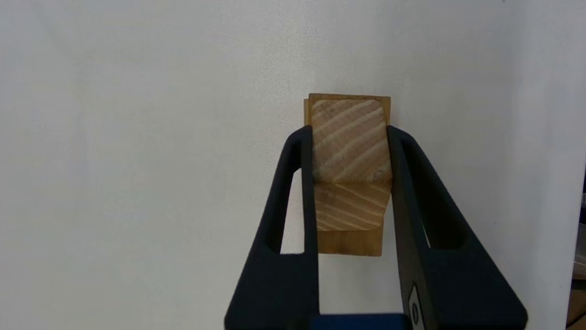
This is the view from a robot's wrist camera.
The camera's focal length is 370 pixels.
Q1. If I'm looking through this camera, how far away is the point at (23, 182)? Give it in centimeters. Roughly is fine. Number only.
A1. 19

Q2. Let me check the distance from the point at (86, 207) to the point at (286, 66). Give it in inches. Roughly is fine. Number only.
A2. 5

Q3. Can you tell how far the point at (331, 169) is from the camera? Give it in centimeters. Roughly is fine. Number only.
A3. 11

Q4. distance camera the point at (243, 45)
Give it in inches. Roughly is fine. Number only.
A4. 7

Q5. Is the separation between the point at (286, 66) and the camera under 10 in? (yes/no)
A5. yes

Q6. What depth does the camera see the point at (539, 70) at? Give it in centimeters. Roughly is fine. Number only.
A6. 15

